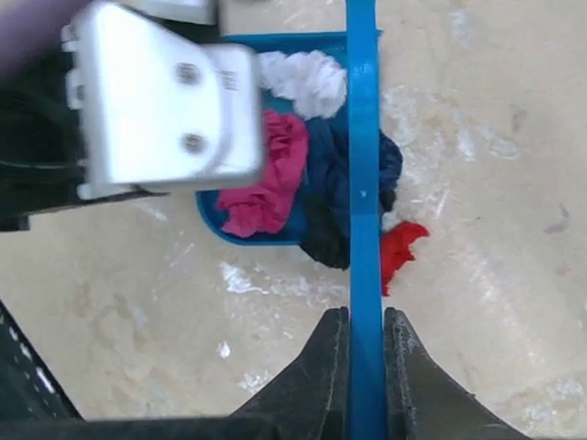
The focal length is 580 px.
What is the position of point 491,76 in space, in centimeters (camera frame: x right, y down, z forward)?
(12.3, -8.9, 34.9)

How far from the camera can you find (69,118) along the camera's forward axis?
0.705 ft

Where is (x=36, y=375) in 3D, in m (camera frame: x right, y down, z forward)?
(-0.167, 0.103, 0.400)

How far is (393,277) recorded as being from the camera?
36.4cm

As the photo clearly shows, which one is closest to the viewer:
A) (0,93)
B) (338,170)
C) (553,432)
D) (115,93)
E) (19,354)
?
(115,93)

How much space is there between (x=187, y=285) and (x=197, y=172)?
22.4 cm

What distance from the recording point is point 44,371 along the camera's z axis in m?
0.400

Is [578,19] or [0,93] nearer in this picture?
[0,93]

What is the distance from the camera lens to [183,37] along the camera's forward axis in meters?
0.176

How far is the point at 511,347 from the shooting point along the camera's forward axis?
0.354 metres

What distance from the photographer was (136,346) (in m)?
0.392

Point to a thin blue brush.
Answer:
[364, 125]

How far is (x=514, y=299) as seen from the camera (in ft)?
1.156

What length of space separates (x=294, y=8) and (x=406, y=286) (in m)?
0.186

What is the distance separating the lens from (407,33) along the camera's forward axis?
35.6cm

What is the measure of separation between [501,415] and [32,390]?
0.309 m

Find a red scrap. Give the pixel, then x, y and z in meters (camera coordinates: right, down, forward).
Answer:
(401,251), at (0.067, 0.020, 0.352)

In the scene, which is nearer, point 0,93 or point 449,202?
point 0,93

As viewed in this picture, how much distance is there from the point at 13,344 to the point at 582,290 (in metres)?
0.371
